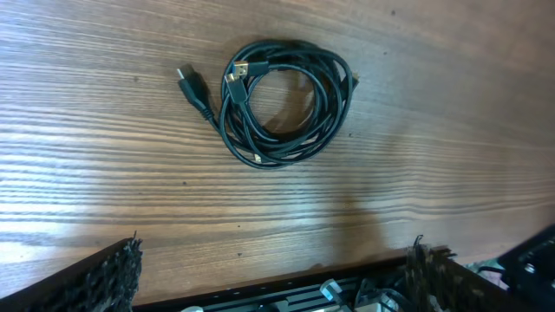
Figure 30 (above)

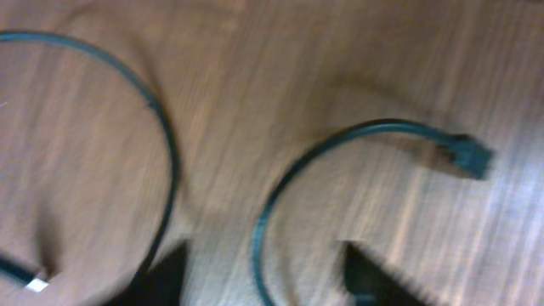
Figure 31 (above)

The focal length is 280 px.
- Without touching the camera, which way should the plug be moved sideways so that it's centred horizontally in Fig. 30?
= right
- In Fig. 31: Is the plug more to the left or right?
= right
